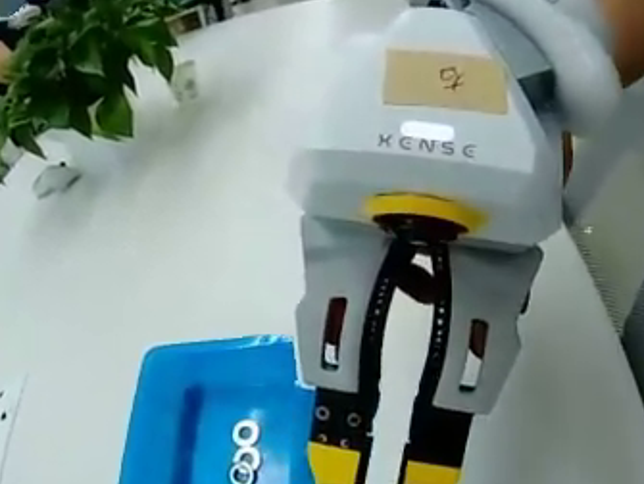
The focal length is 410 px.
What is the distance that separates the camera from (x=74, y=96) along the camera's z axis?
0.478m

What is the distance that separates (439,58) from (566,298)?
27.6cm

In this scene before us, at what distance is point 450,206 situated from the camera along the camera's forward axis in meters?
0.082

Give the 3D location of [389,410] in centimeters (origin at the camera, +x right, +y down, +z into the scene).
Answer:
(4.4, 11.1, 25.0)

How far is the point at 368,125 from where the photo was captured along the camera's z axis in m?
0.080

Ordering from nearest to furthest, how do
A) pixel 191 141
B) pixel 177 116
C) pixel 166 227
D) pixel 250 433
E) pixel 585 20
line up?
pixel 585 20 < pixel 250 433 < pixel 166 227 < pixel 191 141 < pixel 177 116

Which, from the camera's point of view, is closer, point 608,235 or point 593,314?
point 593,314

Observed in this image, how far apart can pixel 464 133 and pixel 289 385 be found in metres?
0.241

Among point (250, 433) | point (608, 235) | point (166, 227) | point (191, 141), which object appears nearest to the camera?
point (250, 433)

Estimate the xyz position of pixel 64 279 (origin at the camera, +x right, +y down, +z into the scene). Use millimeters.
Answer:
(-333, 34, 445)

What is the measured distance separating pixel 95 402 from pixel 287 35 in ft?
3.354

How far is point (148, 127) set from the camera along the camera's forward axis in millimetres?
729

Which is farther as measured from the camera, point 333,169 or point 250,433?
point 250,433

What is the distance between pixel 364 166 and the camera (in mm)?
82

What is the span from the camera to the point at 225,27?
1381 millimetres

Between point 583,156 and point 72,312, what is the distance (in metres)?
0.563

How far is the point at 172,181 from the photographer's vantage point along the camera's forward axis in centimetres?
53.8

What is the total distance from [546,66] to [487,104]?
0.94 inches

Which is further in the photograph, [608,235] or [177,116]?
[177,116]

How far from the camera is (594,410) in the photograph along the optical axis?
0.210 meters

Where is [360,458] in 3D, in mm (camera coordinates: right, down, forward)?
(13, 78, 132)

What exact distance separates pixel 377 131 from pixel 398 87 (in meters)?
0.011

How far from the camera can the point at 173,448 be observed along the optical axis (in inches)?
9.75
